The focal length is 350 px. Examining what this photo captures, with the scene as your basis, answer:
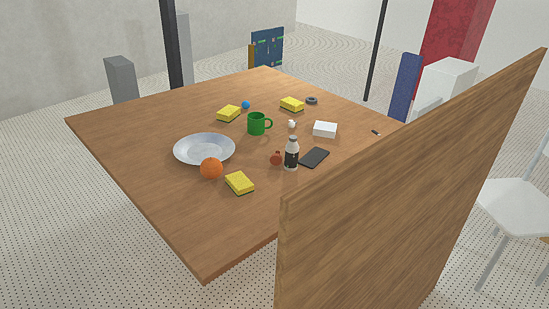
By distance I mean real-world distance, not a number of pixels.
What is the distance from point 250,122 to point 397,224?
823 millimetres

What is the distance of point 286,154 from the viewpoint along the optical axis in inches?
50.98

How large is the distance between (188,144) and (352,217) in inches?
37.48

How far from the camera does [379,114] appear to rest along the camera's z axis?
1771mm

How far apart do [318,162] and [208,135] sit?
483 mm

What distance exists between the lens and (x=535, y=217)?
177.1 cm

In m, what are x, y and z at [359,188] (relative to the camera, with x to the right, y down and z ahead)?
(0.150, 0.060, 0.607)

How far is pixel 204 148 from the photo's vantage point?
4.690ft

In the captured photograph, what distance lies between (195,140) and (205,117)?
0.767ft

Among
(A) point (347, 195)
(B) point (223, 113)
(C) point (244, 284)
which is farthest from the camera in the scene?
(C) point (244, 284)

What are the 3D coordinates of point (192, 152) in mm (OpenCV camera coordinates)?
(-333, -9, 1399)

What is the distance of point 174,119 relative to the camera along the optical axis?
5.364 feet

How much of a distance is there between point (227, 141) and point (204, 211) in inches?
16.25

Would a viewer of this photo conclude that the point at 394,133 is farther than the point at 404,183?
No

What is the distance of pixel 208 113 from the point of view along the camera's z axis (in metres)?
1.702

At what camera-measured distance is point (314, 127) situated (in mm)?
1549

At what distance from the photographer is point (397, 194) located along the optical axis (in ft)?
2.507

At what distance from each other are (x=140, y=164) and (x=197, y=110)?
49.0 centimetres

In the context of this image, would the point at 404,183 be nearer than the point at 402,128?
No

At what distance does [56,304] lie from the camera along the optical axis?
1.760 m

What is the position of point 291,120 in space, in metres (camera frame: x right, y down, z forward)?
(0.081, -0.164, 1.670)

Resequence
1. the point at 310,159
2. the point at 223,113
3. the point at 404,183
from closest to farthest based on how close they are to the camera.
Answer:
the point at 404,183, the point at 310,159, the point at 223,113

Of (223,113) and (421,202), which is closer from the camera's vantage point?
(421,202)
